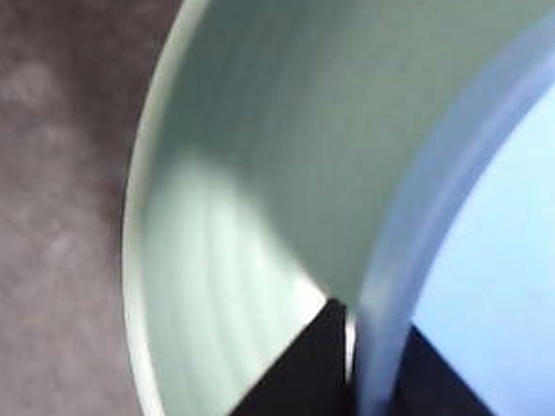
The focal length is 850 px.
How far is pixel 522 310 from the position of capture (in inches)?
6.86

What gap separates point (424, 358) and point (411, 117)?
7.2 cm

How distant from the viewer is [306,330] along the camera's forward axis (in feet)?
0.374

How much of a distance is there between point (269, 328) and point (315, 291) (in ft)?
0.038

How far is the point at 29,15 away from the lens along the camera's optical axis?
153 mm

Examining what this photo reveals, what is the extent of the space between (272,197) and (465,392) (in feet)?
0.245

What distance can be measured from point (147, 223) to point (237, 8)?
3.9 centimetres

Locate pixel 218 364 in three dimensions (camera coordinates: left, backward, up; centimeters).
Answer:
(1.1, -16.3, -2.9)

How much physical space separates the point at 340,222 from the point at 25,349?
0.064 metres

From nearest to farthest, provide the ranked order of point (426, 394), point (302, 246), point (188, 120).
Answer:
1. point (426, 394)
2. point (188, 120)
3. point (302, 246)

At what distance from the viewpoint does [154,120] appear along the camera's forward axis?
0.142 metres

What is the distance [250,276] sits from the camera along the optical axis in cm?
16.4

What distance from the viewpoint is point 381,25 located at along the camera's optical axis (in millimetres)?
160

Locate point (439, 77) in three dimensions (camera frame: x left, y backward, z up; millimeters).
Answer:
(-32, -163, 25)

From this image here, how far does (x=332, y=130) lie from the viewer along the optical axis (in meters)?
0.161

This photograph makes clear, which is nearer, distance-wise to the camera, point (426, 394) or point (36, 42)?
point (426, 394)

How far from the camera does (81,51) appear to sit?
0.156 meters

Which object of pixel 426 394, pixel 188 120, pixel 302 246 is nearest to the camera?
pixel 426 394

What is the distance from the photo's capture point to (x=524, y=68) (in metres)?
0.097

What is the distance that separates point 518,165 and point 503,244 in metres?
0.017

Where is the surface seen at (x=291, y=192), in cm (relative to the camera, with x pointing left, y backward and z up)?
(-0.3, -16.3, 0.3)

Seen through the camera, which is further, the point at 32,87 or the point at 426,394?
the point at 32,87

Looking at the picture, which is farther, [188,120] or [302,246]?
[302,246]
